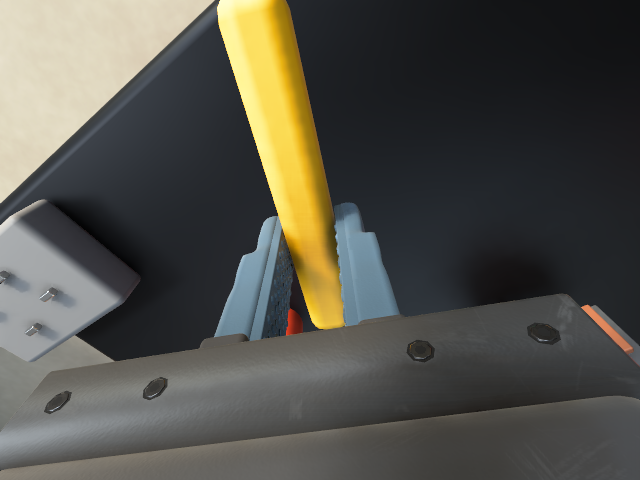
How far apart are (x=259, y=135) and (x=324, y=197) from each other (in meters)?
0.033

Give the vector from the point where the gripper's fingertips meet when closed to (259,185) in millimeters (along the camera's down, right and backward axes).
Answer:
(-51, -60, -184)

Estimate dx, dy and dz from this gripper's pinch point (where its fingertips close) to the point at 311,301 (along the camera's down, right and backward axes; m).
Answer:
(0.034, -0.001, 0.004)

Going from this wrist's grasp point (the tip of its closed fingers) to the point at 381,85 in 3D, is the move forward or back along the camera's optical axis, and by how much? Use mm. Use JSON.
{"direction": "forward", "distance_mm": 137}

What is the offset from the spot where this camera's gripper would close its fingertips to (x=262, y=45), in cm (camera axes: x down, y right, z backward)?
(-5.2, -1.4, 5.7)

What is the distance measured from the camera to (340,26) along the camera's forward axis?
0.875 feet

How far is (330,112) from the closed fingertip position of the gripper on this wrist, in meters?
0.186

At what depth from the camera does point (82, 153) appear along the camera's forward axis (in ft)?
1.044

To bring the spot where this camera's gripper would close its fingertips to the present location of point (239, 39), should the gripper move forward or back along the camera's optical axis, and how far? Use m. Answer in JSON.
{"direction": "back", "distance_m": 0.057}

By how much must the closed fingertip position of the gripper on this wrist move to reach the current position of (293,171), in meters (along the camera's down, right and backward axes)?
(-0.019, -0.007, 0.037)

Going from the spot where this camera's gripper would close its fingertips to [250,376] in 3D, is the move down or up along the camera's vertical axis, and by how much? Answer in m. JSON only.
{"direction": "down", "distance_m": 0.031}

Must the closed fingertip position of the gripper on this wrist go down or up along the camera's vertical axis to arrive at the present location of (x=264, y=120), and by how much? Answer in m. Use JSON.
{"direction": "up", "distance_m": 0.034}

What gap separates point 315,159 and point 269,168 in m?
0.017

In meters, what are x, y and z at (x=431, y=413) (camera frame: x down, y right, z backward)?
(0.026, 0.017, -0.049)

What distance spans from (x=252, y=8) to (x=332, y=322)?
0.124 metres

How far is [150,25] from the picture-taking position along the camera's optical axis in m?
1.014

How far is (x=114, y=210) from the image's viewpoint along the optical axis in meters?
0.350

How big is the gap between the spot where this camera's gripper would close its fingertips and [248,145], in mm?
196

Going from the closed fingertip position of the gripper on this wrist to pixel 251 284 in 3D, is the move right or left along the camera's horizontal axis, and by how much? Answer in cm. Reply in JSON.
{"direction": "left", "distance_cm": 1.9}

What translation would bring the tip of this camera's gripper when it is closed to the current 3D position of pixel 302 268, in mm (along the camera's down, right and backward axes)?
(18, -5, 14)
